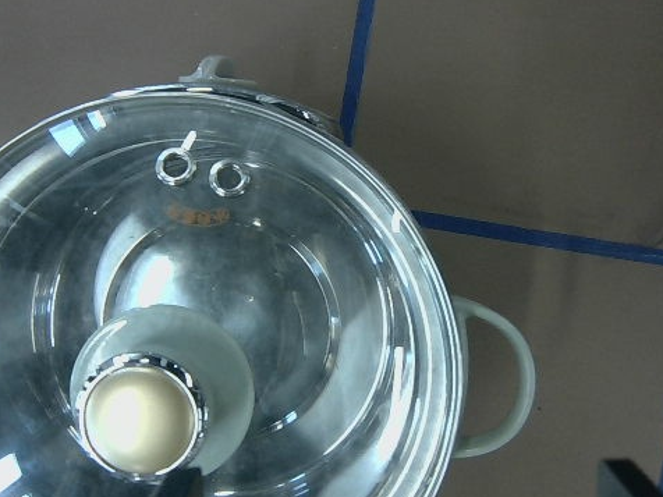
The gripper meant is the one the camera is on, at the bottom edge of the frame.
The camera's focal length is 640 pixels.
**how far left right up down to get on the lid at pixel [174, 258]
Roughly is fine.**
left 0.10 metres, up 0.03 metres

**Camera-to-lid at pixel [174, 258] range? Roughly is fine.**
approx. 0.34 metres

